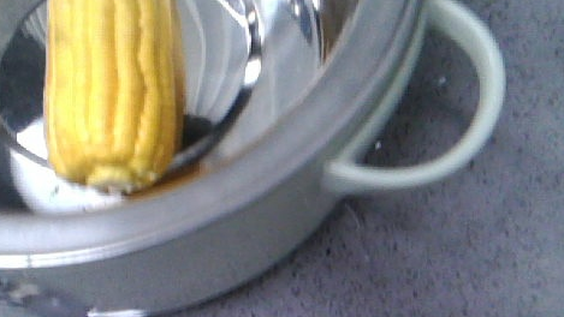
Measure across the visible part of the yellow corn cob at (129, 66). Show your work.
Physical size ≈ 4.9 cm
Edge pixels: (47, 66), (182, 66)
Size in the image = 182 - 47 = 135 px
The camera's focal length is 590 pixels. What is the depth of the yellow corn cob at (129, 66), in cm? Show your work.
Distance = focal length × physical size / size in the image = 590 × 4.9 / 135 = 21.4 cm
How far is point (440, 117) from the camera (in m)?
0.314
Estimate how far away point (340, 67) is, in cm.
16.9
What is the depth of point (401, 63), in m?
0.176
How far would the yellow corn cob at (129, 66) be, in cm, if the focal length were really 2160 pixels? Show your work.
Distance = focal length × physical size / size in the image = 2160 × 4.9 / 135 = 78.4 cm
